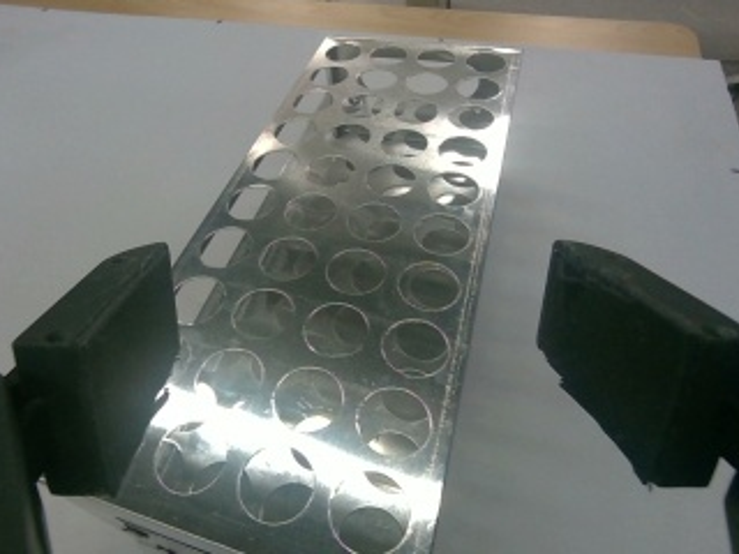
Measured from the camera, the farther of the surface at (433, 504) and the surface at (458, 259) is the surface at (458, 259).
When the surface at (160, 365) and the surface at (493, 130) are compared by camera distance, the farther is the surface at (493, 130).
distance from the surface at (160, 365) to the surface at (493, 130) is roughly 16.9 cm
Of the surface at (3, 363) and the surface at (105, 418), the shallower in depth is the surface at (105, 418).
Measured in 3D, the distance from the surface at (105, 418) to the surface at (312, 72) is 21.5 cm.
